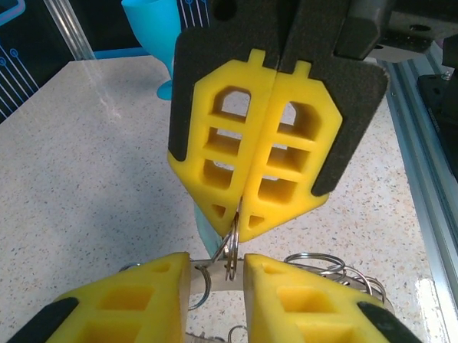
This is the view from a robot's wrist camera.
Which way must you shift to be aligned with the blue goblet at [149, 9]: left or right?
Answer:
left
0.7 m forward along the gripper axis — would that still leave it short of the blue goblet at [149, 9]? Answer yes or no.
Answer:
no
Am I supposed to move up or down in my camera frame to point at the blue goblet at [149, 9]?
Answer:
up
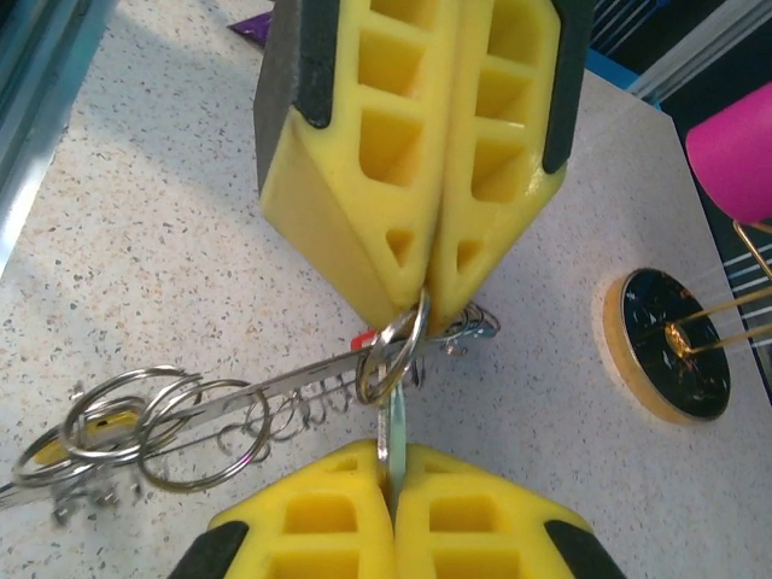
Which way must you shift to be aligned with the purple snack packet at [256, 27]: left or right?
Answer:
left
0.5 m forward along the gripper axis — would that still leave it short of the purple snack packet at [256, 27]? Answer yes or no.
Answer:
no
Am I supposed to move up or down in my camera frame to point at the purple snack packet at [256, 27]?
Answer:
up
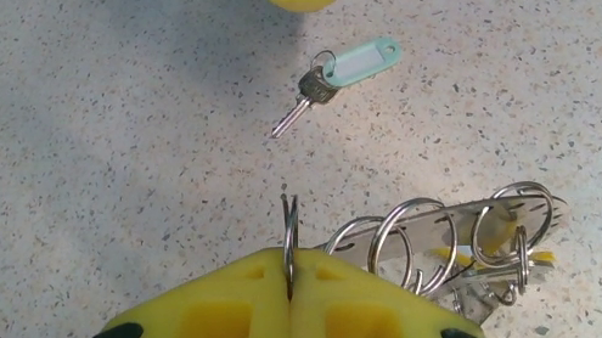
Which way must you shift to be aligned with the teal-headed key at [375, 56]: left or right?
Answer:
right
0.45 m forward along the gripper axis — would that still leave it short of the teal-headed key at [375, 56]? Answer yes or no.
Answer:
no
